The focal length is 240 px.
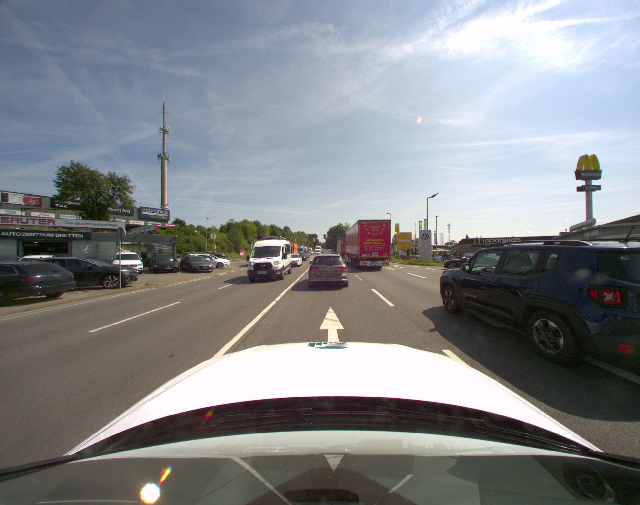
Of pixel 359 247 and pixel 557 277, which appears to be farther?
pixel 359 247

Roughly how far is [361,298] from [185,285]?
10446 mm

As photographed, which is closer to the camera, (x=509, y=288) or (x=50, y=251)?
(x=509, y=288)

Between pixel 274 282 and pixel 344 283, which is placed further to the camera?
pixel 274 282

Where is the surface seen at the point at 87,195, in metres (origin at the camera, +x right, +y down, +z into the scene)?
(-37.75, -8.71, 38.06)

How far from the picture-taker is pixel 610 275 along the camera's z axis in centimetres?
267

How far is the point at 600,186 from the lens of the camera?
29.9 m

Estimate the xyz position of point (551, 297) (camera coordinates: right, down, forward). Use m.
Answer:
(2.98, 0.60, 3.15)

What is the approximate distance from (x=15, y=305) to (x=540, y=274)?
14192 millimetres

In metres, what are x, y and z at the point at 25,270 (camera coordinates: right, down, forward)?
(-10.24, 0.64, 8.18)

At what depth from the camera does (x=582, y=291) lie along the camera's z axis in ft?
9.36

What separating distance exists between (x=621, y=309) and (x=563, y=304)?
502 mm

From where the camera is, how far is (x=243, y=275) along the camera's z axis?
18.3 metres

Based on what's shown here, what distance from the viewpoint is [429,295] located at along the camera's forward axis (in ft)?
26.5

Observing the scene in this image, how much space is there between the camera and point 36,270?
835 cm

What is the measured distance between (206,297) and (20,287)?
579 centimetres

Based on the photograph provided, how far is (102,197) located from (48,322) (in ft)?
177

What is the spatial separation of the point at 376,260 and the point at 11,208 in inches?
2739

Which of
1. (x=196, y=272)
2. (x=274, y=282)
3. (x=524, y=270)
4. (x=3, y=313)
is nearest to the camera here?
(x=524, y=270)

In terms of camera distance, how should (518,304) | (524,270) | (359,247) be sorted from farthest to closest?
(359,247) > (524,270) > (518,304)

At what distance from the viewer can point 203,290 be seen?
1098cm

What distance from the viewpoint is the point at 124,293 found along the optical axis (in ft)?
35.3

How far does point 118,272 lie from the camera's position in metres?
11.5
